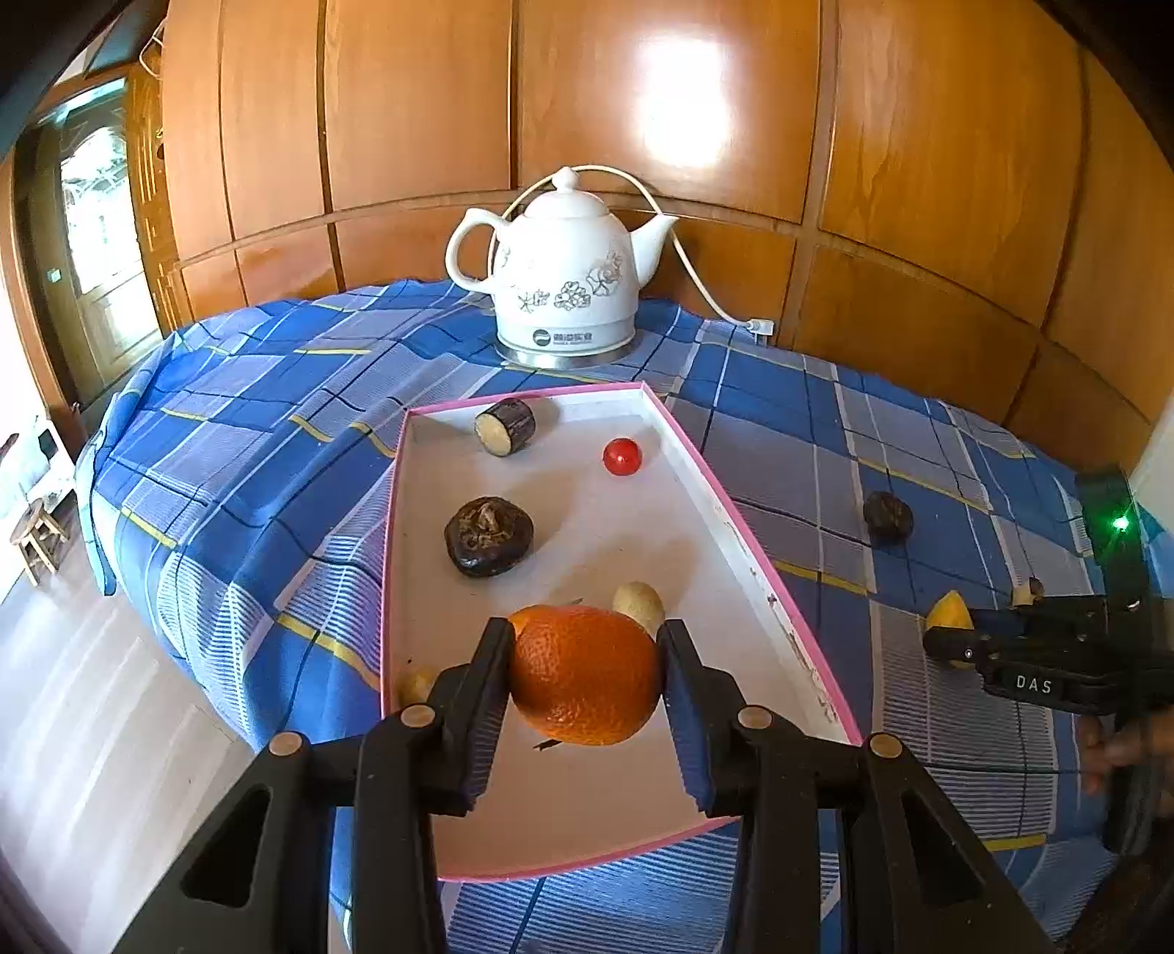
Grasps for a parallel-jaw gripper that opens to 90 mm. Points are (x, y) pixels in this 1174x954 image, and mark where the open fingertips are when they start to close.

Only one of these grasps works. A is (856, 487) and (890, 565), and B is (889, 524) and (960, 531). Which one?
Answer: A

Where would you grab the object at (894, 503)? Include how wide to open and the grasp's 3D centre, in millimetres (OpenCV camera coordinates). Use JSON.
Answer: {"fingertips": [[852, 498], [916, 548]], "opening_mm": 64, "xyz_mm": [221, 8, 278]}

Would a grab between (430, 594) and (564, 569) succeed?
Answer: No

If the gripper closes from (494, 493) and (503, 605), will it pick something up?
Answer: Yes

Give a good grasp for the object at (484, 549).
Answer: [[429, 553], [553, 534]]

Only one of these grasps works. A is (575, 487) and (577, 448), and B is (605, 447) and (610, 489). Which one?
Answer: B

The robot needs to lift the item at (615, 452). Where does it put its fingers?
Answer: [[588, 451], [656, 484]]

